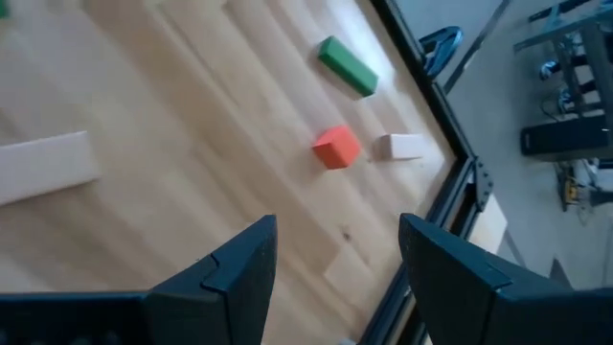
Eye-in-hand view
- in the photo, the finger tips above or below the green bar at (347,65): below
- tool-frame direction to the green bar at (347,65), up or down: up
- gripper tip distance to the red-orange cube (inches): 7.6
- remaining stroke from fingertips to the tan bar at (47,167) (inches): 3.0
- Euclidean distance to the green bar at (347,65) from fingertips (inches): 10.5
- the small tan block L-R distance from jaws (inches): 4.0 right
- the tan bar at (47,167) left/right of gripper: left
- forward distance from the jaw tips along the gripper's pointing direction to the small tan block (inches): 11.1
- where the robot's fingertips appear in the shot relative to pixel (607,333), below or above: above
